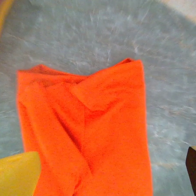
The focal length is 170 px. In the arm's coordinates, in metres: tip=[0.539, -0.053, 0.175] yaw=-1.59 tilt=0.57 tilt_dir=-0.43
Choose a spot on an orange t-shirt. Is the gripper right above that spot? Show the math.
Orange t-shirt: pixel (86, 131)
Where the gripper would land: (86, 124)
Offset right in the image: about 0.000 m
Offset up in the image: about -0.010 m
Image right, in the arm's axes = (cos(yaw), sin(yaw)) = (cos(-1.59), sin(-1.59)) = (-0.019, -1.000)
Image up, in the arm's axes = (-sin(yaw), cos(yaw)) = (1.000, -0.019)
Move = offset right * image right + offset up * image up = 0.000 * (-0.019, -1.000) + (-0.010) * (1.000, -0.019) = (-0.010, 0.000) m
Goal = tip + move = (0.539, -0.053) + (-0.010, 0.000) = (0.529, -0.053) m
Length of the move = sqrt((-0.010)^2 + 0.000^2) = 0.010 m
Lined up (within 0.02 m)? 0.010 < 0.02, so yes
